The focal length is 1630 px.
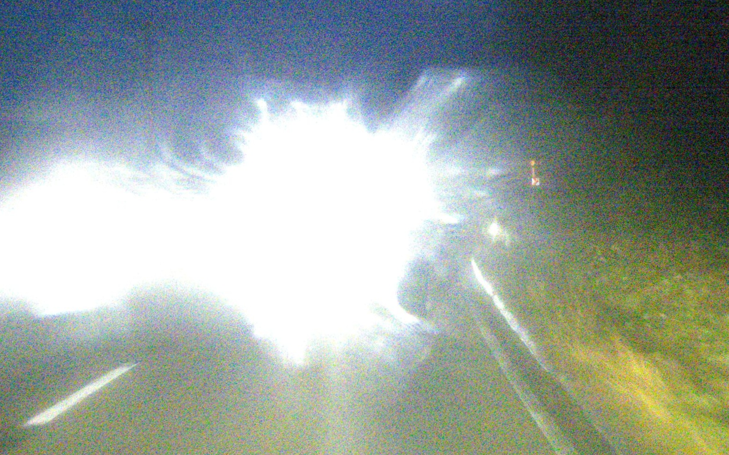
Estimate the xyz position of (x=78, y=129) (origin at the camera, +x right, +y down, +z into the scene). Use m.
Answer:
(-5.89, -2.01, 33.66)

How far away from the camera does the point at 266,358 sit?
1580 centimetres

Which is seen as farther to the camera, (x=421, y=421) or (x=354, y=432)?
(x=421, y=421)

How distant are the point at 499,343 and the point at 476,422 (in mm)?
6619

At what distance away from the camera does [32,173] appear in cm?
3356

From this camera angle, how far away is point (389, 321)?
2014 cm

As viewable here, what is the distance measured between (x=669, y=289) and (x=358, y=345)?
3597 millimetres

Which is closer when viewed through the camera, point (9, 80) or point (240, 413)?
point (240, 413)

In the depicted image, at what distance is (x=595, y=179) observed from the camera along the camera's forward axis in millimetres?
34841

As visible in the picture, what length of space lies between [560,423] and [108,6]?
79.1ft

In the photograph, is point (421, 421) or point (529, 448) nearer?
point (529, 448)

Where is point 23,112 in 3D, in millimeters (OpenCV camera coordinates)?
(-6984, -2331, 33399)

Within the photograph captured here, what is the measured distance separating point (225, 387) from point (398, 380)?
1.65 metres

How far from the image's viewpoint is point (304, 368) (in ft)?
49.0

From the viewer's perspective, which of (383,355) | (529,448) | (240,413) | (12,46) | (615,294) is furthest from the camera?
(12,46)

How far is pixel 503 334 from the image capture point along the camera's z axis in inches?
744

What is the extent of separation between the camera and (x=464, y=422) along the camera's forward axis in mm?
11165

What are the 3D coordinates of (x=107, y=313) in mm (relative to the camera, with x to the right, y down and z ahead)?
(-5320, 1767, 33724)

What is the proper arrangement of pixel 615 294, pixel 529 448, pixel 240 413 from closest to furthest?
1. pixel 529 448
2. pixel 240 413
3. pixel 615 294

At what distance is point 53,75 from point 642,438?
83.0ft

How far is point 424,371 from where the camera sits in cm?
1455

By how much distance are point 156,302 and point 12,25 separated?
6370 millimetres

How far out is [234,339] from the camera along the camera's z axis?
56.7 ft
